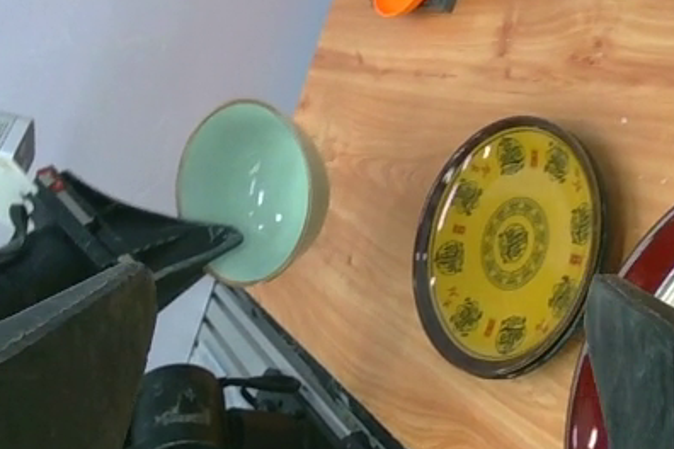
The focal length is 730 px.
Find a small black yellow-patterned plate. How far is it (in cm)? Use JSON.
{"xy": [511, 225], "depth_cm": 43.5}
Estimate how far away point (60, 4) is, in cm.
70.0
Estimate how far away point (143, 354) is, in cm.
14.4
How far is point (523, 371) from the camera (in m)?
0.387
